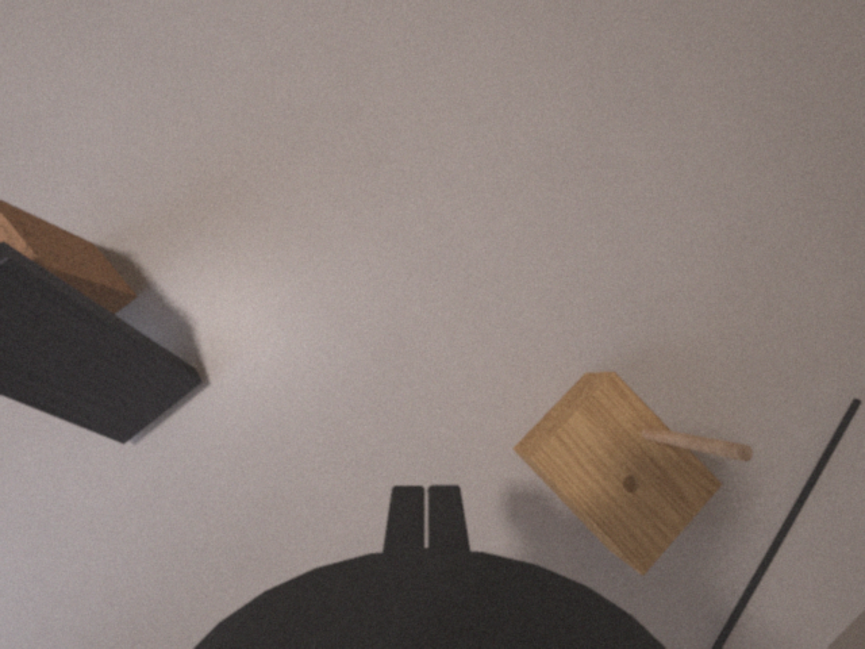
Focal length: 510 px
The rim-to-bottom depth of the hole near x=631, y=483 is 0.004 meters.
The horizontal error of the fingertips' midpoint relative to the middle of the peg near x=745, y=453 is 0.123 meters.
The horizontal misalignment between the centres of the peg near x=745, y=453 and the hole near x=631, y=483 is 0.027 meters.
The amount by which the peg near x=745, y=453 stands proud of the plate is 0.069 meters.
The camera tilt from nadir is 8 deg.
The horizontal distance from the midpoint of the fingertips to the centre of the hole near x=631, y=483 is 0.113 meters.
